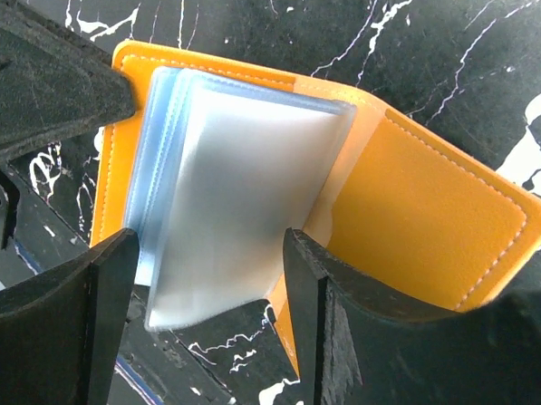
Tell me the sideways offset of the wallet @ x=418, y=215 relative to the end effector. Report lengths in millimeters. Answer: Right: 65 mm.
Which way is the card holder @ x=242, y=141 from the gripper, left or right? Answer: Right.
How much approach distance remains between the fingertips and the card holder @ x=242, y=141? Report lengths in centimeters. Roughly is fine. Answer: Approx. 1 cm.
